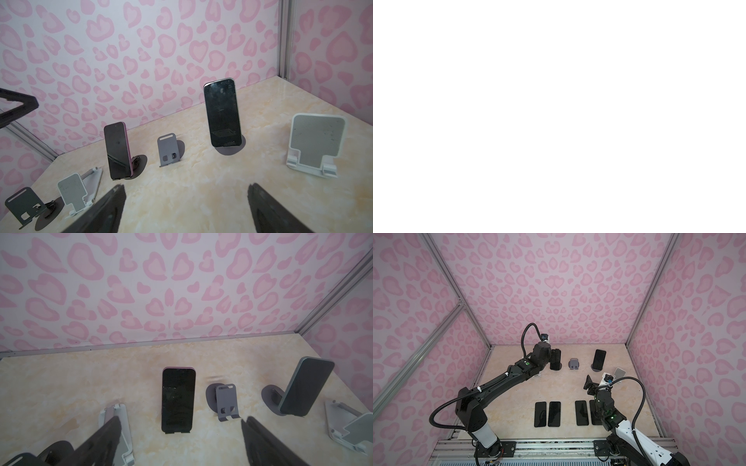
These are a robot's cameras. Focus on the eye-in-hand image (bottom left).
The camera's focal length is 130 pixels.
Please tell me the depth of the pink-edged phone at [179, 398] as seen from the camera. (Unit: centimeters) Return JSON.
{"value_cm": 28.4}
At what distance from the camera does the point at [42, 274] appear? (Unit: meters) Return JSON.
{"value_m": 0.306}
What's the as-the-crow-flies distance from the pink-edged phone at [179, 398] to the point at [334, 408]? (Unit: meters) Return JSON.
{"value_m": 0.466}
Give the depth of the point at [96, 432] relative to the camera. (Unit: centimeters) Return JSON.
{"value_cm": 7.7}
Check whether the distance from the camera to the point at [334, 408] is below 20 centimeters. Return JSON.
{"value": false}
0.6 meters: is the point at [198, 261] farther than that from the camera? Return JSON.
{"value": false}
